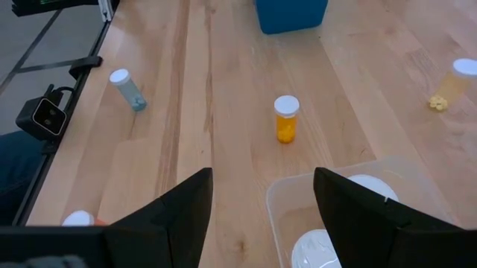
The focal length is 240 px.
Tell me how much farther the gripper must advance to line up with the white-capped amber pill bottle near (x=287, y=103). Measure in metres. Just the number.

0.16

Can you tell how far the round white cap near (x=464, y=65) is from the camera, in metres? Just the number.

0.25

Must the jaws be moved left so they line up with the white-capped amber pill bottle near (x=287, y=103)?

No.

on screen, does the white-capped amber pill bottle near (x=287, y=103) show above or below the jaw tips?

Above.

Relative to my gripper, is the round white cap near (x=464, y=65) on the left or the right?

right

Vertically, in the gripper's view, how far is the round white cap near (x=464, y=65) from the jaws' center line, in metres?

up 0.04

